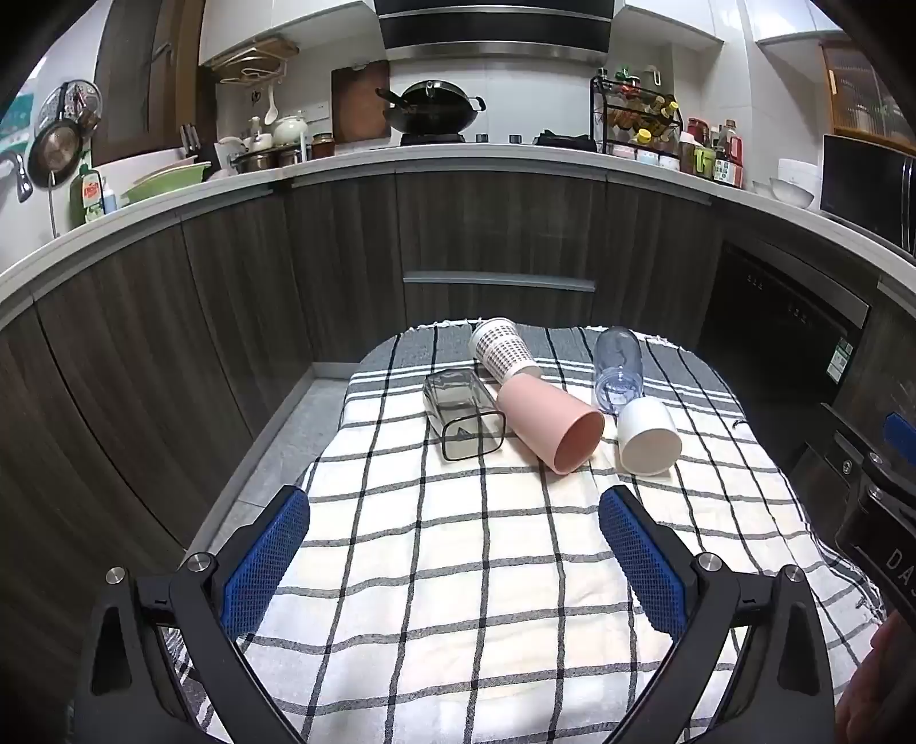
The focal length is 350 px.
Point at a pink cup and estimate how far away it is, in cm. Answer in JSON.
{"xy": [550, 426], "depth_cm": 31.5}
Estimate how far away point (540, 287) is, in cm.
100.4
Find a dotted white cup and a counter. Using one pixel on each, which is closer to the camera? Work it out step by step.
Dotted white cup: at (504, 349), depth ≈ 43.9 cm
Counter: at (458, 155), depth ≈ 78.8 cm
Compare the depths: 43.9 < 78.8
Closer to the camera: dotted white cup
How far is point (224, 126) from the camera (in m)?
1.042
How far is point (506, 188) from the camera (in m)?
0.846
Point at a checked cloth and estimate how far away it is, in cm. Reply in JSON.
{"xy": [458, 543], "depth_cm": 27.9}
